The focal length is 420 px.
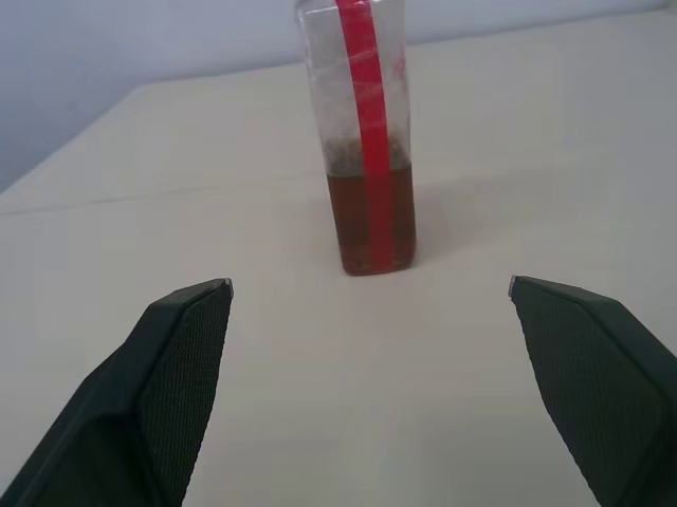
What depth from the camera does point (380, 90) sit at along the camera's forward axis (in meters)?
0.187

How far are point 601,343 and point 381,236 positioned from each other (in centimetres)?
15.8

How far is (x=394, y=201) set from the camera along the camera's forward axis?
21.5cm

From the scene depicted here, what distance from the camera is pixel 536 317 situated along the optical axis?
90mm

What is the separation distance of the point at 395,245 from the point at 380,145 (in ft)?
0.182

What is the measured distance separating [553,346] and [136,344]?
0.077m

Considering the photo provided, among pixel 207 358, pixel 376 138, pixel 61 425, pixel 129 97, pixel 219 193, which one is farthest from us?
pixel 129 97

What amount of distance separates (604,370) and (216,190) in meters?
0.347

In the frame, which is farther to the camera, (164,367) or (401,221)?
(401,221)

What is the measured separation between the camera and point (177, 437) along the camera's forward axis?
6.7cm

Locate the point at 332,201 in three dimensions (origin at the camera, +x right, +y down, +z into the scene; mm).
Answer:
(-4, -29, 222)

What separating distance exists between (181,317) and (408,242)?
170 mm

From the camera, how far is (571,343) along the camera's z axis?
0.252 ft

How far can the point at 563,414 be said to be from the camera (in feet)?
0.262

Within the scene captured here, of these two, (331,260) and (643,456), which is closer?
(643,456)

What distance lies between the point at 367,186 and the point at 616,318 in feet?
0.495

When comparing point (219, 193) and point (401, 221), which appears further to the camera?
point (219, 193)

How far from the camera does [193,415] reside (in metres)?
0.074

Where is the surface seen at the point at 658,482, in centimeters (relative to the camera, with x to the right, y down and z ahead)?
(4.5, 3.2, 5.9)

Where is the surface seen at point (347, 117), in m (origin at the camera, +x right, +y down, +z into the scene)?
(0.004, -0.064, 0.194)

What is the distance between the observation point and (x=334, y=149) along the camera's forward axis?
204 mm

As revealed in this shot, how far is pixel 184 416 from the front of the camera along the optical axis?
71 millimetres

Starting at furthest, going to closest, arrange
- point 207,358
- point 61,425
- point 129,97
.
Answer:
point 129,97 → point 207,358 → point 61,425
